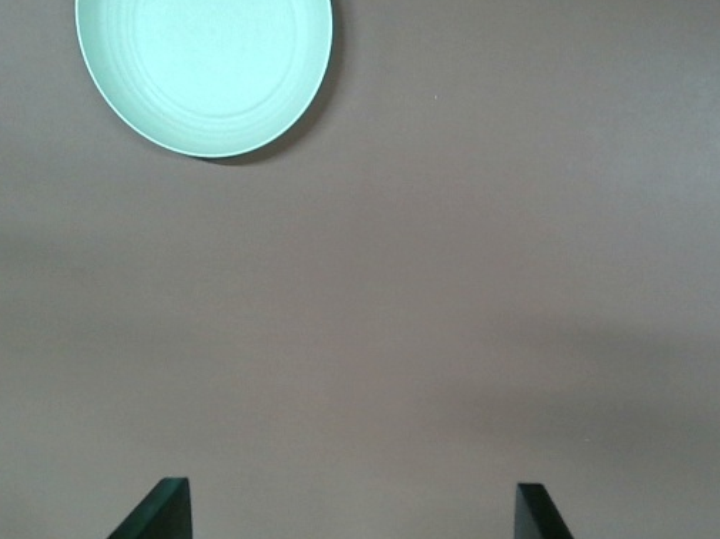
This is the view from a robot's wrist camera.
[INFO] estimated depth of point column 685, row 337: 52.8 centimetres
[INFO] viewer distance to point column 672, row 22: 48.2 centimetres
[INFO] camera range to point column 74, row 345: 59.1 centimetres
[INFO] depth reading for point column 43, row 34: 53.8 centimetres
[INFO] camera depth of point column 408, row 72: 51.2 centimetres
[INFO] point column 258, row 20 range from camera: 51.5 centimetres
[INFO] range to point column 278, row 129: 51.5 centimetres
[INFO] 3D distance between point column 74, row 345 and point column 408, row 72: 43.8 centimetres
